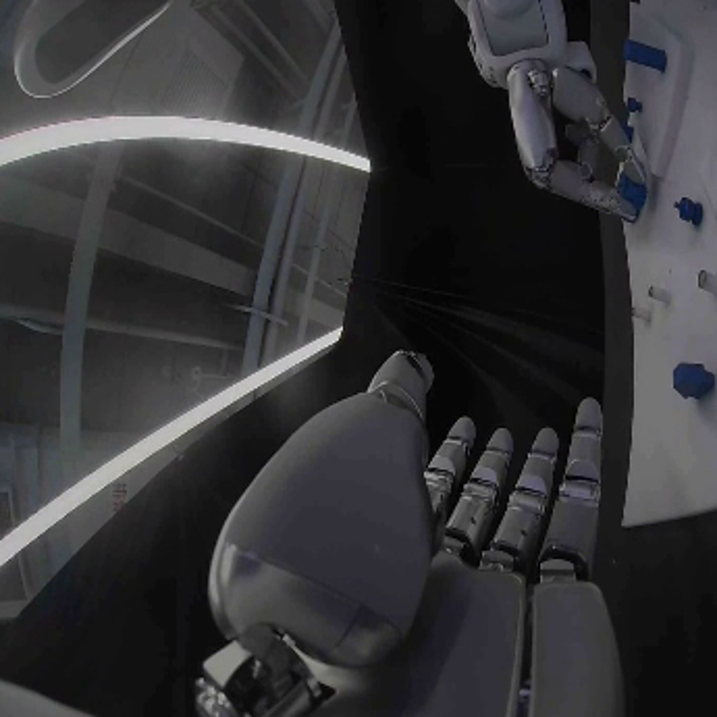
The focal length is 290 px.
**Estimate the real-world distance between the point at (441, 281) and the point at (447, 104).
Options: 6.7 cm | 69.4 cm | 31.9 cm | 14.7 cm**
69.4 cm

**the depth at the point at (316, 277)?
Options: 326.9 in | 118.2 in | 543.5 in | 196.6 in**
118.2 in

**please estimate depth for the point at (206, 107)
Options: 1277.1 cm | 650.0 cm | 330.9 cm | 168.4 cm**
168.4 cm

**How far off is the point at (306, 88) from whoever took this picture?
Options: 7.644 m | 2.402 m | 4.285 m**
2.402 m

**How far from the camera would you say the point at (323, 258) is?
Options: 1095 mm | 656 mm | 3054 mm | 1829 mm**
3054 mm

